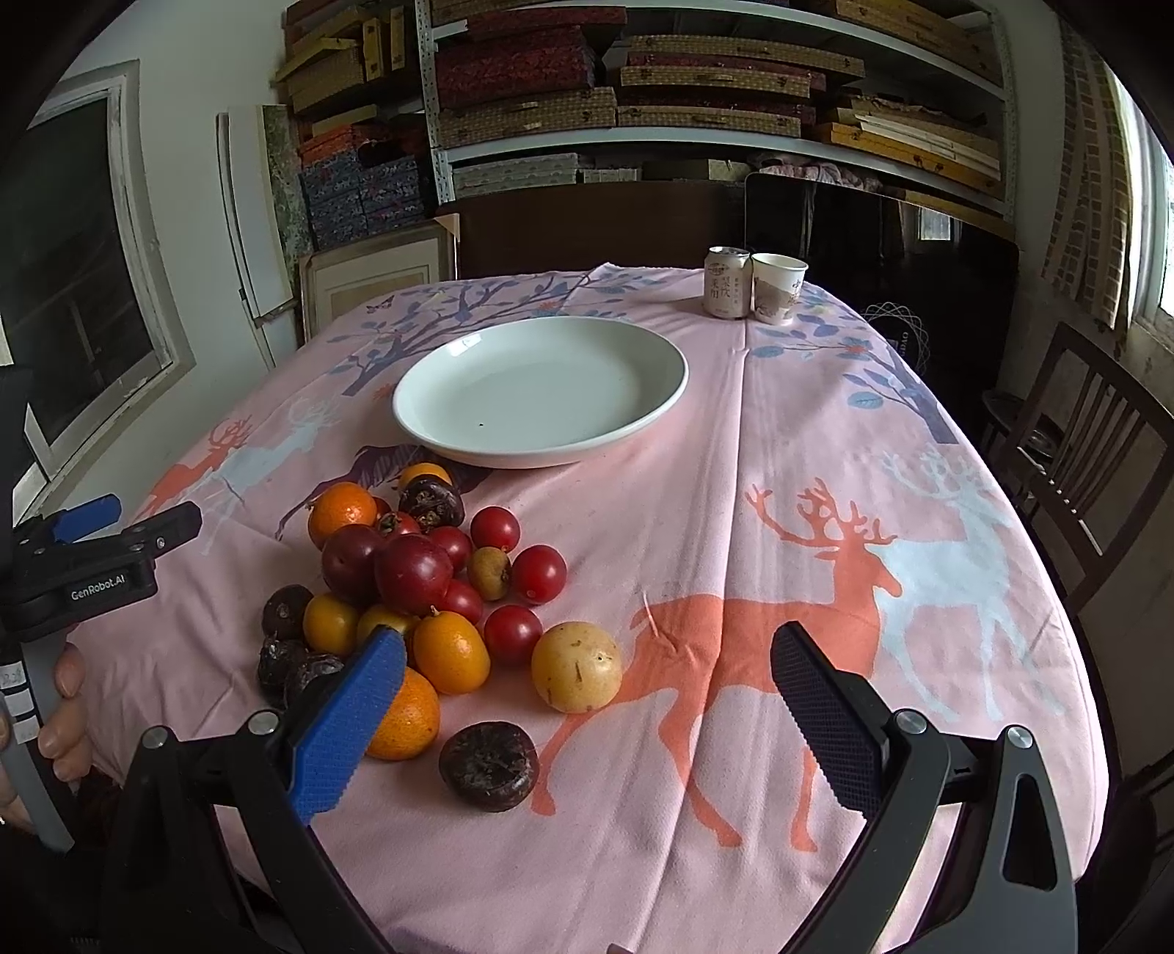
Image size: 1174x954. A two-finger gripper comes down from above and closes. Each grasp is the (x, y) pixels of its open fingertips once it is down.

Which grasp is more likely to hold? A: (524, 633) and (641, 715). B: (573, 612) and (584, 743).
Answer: B

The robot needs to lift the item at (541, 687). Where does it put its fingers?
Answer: [[510, 684], [643, 660]]

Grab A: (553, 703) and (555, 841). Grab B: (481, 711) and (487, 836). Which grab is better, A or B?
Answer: B

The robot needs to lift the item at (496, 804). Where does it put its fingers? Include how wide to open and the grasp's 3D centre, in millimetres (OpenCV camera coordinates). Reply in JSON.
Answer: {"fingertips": [[492, 716], [496, 828]], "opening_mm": 53, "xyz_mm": [-41, 113, 162]}

